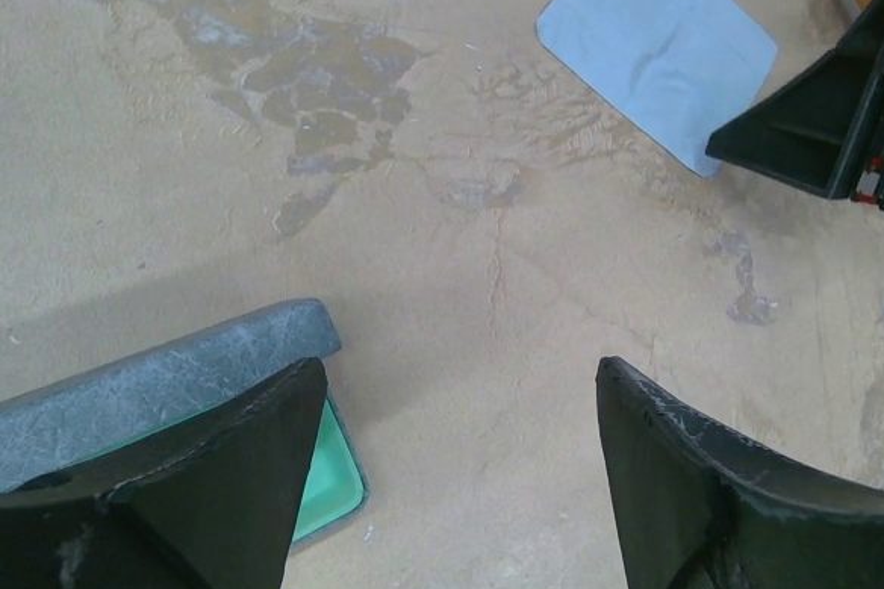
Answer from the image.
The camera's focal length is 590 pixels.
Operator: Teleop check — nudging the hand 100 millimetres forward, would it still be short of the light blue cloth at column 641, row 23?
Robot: Yep
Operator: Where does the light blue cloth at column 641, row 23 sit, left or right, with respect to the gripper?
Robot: right
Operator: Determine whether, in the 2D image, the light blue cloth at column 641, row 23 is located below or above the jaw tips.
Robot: Above
